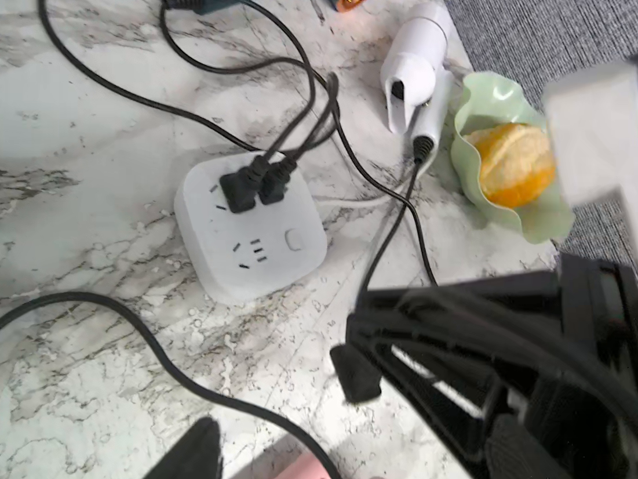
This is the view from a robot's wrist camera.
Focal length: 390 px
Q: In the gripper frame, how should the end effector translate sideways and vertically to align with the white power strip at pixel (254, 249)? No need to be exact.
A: Move 7 cm to the left and 5 cm down.
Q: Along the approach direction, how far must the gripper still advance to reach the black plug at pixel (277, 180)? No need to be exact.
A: I'd say 19 cm.
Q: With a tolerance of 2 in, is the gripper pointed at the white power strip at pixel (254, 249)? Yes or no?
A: No
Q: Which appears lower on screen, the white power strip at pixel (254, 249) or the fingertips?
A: In the image, the fingertips appear lower than the white power strip at pixel (254, 249).
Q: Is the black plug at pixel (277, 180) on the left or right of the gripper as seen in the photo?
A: Left for the black plug at pixel (277, 180).
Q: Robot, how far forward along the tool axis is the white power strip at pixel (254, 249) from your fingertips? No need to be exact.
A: Around 17 cm to go.
